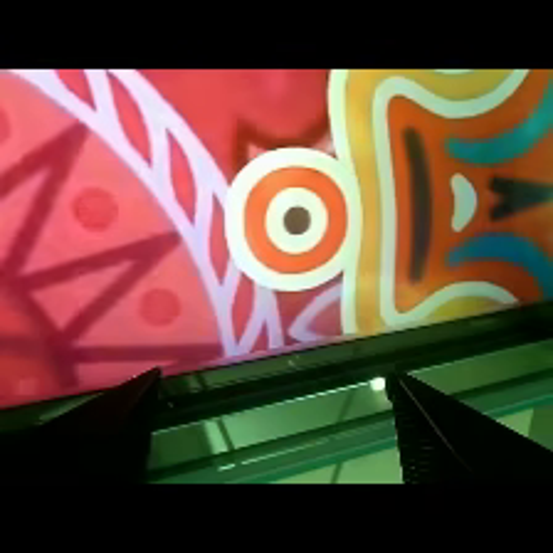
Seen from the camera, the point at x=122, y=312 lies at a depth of 33.7cm.
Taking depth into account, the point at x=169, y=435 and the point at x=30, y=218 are 15.2cm apart.
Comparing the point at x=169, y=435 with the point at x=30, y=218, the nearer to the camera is the point at x=30, y=218.
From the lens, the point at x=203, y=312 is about 35.2cm away.
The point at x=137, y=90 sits 31.4cm from the camera.
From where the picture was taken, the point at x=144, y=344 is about 34.5cm away.
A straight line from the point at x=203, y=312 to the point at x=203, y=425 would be 7.4cm long.
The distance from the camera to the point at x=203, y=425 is 36.9cm.
